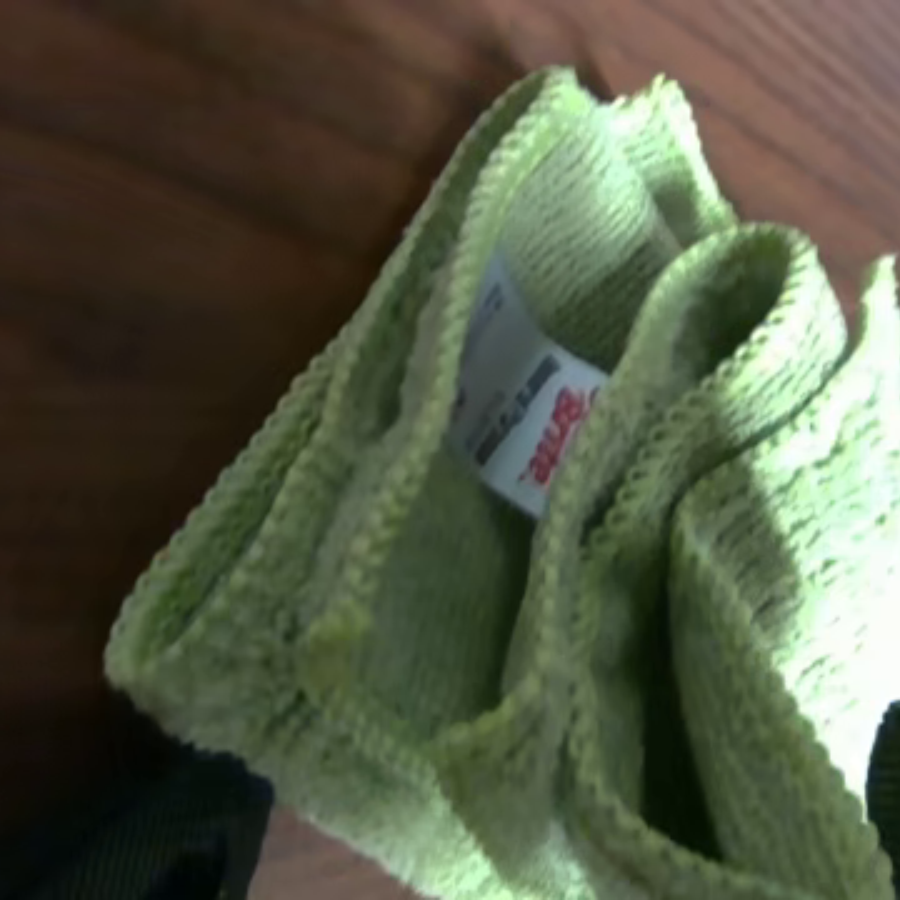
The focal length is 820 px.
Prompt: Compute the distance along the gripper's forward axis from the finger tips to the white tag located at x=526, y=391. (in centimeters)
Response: 3.1 cm

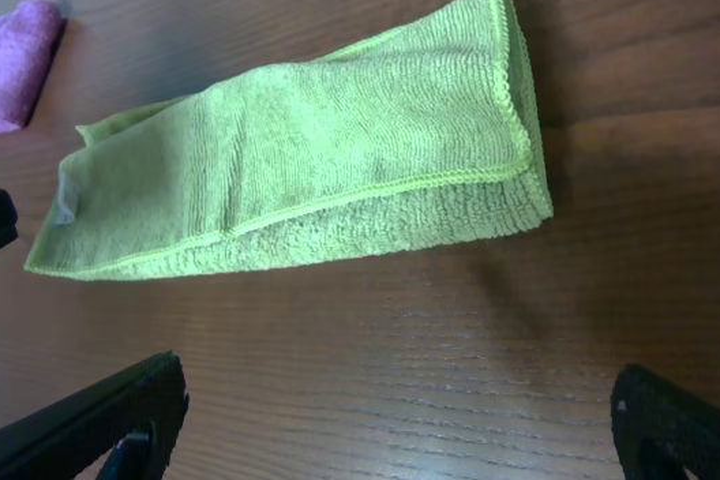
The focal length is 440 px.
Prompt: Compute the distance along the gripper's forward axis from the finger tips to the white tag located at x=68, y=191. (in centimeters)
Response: 18.2 cm

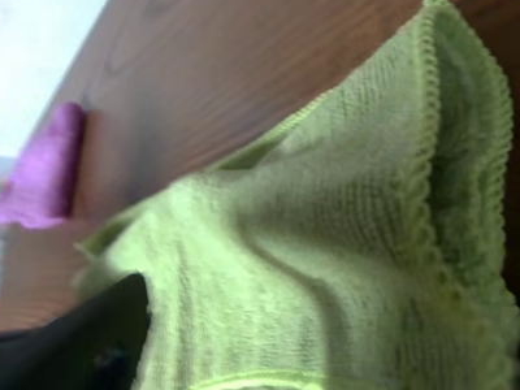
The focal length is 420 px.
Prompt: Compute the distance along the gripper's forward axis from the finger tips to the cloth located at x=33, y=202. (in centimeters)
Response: 29.7 cm

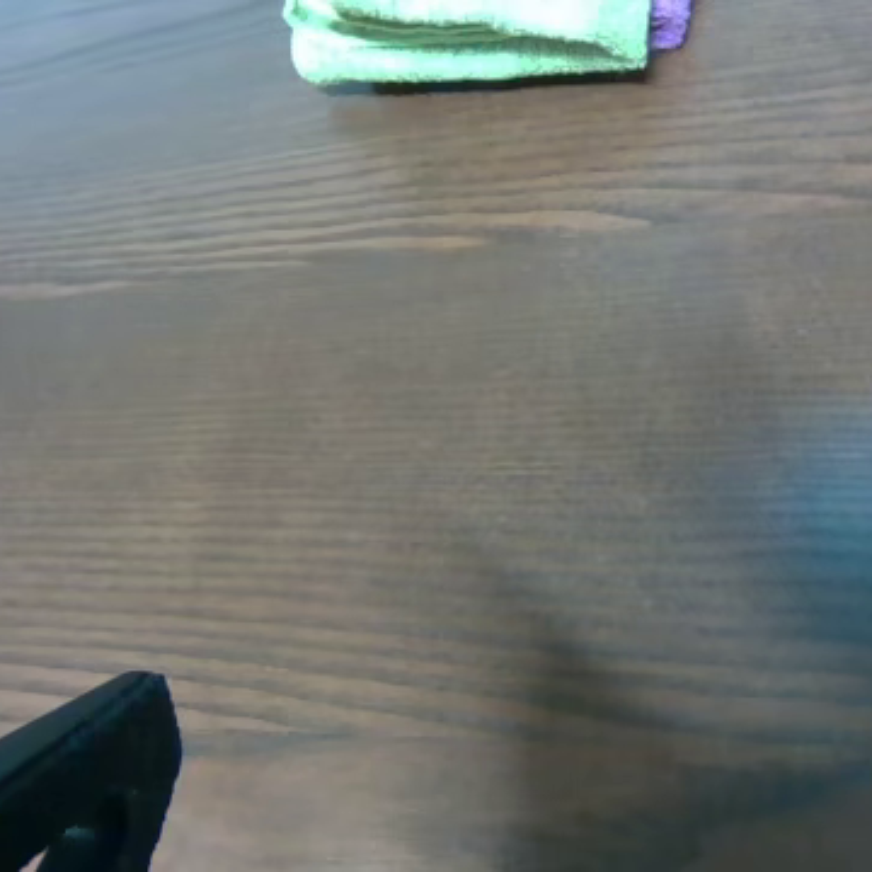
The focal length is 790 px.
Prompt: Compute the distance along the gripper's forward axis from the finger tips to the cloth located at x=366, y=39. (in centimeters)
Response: 32.0 cm

